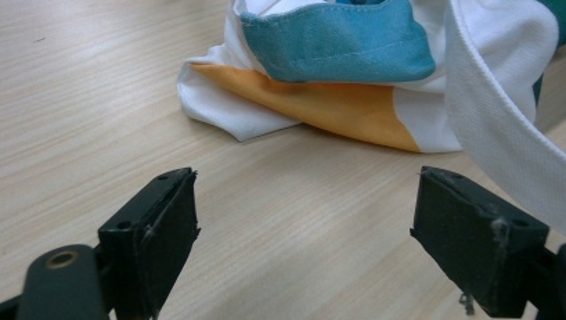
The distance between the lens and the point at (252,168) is 172 millimetres.
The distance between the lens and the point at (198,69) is 174 millimetres.
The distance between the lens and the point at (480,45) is 138 millimetres.
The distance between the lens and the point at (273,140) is 186 millimetres.
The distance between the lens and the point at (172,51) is 238 millimetres.
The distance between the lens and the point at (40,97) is 197 millimetres.
